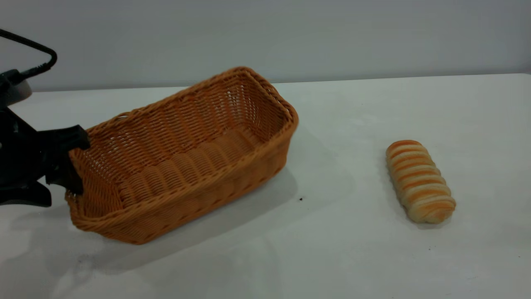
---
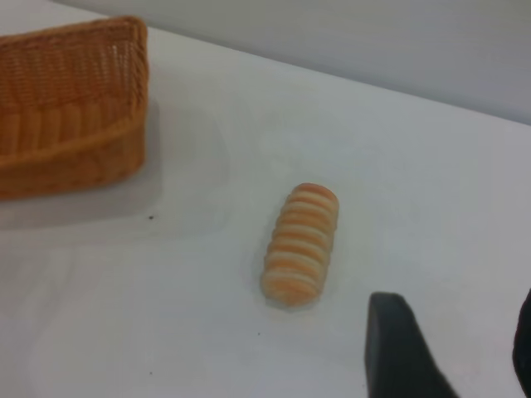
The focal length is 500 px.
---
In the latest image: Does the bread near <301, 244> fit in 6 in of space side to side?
yes

